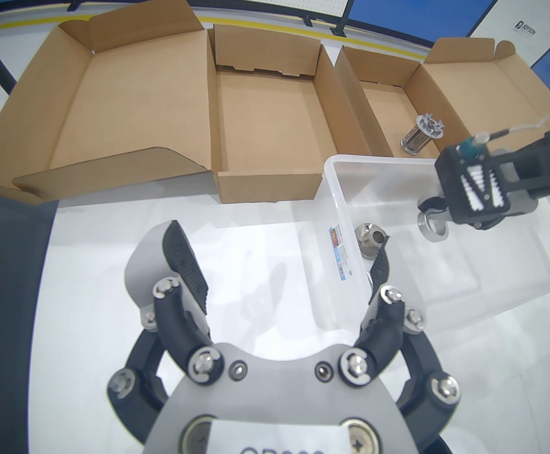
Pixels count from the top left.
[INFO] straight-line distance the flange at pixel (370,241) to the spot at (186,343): 11.0 inches.
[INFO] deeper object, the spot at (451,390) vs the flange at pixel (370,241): The flange at pixel (370,241).
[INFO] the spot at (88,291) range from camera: 8.8 inches.
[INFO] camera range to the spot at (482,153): 6.2 inches.
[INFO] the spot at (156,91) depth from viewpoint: 10.9 inches.
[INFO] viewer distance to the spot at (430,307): 11.3 inches.
